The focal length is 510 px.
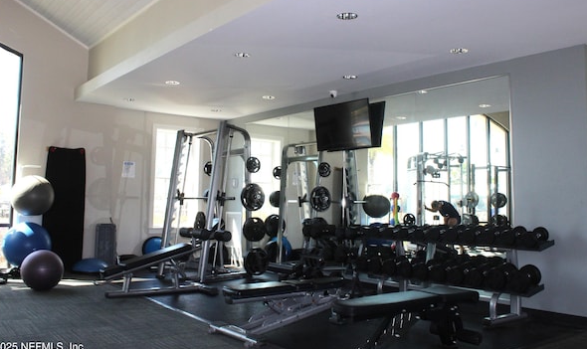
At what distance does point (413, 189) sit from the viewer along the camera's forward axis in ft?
17.1

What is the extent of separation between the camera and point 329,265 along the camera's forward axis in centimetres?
598

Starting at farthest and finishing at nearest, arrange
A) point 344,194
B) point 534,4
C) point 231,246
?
point 231,246
point 344,194
point 534,4

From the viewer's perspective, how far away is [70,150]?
6684 millimetres

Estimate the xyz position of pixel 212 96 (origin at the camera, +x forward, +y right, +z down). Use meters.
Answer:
(6.24, -0.99, -0.95)

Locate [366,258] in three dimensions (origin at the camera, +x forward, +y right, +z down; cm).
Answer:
(468, 68, 77)

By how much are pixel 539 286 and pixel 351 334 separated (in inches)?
59.4

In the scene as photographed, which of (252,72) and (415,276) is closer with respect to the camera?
(415,276)

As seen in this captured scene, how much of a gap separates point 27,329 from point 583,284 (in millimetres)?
4052

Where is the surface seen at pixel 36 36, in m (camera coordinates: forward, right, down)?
(6.53, -3.27, -1.76)

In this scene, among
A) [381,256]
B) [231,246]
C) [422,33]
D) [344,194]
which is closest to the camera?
[422,33]

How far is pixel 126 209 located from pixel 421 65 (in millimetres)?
4605

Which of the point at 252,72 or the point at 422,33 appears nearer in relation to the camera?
the point at 422,33

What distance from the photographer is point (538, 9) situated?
10.7ft

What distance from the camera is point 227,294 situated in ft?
10.8

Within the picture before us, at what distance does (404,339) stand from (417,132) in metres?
2.43

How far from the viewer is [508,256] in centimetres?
404

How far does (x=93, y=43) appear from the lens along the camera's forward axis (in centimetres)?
669

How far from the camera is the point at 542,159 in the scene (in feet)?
13.7

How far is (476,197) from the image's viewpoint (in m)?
4.76

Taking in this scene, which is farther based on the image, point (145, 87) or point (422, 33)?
point (145, 87)

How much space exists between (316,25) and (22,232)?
13.5 feet

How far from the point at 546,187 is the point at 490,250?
2.61ft
